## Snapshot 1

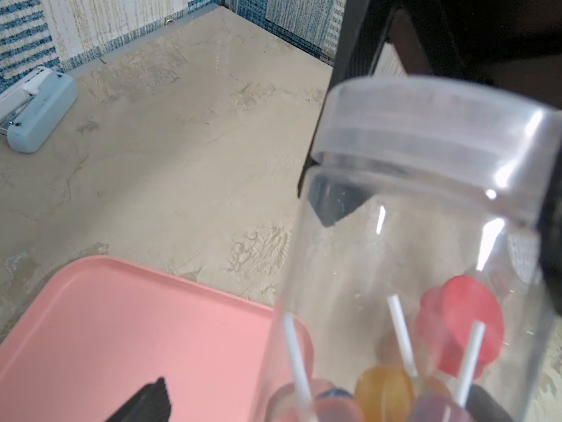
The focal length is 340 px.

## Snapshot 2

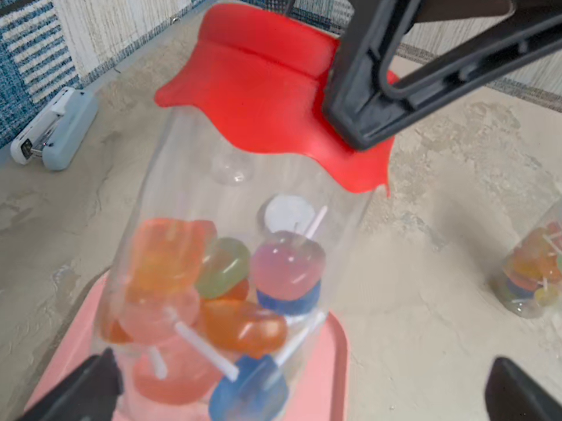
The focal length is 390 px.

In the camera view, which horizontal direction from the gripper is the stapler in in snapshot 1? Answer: left
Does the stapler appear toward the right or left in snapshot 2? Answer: left
